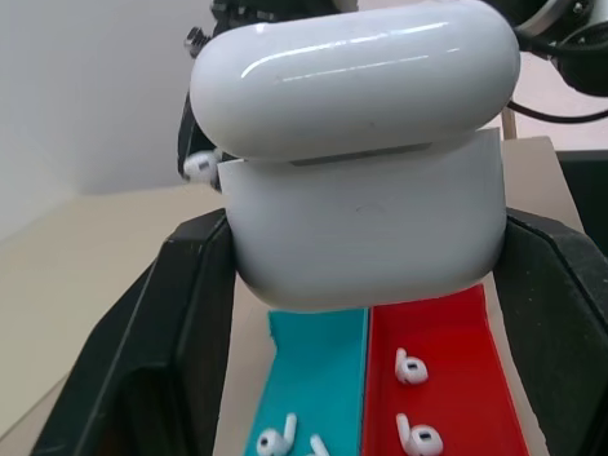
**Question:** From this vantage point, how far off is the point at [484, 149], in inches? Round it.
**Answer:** The camera is 3 inches from the point at [484, 149].

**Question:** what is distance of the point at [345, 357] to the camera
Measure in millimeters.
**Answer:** Looks like 325 millimeters.

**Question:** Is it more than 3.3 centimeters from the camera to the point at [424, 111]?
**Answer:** Yes

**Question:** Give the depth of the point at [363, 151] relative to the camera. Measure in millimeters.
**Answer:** Depth: 82 millimeters.

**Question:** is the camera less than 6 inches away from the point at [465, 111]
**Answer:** Yes

